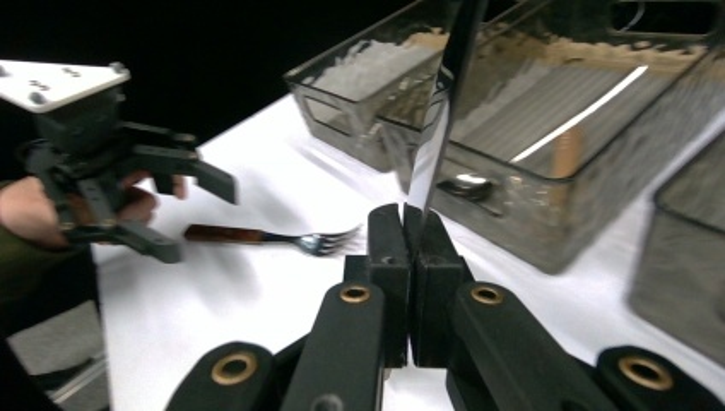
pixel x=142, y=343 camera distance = 29.1 cm.
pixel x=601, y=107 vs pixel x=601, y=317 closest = Pixel x=601, y=317.
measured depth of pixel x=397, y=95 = 31.5 cm.
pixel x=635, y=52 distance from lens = 34.4 cm.
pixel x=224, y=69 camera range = 94.0 cm.
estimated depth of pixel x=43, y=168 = 26.1 cm.
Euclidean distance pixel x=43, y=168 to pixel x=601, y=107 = 44.4 cm.
